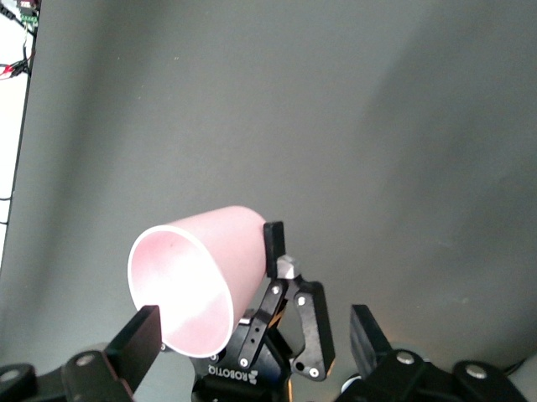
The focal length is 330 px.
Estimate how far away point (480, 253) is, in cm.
60.9
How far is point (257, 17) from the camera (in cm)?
50.9
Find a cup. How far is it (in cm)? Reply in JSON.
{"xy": [197, 277], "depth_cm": 22.0}
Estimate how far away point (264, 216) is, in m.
0.65
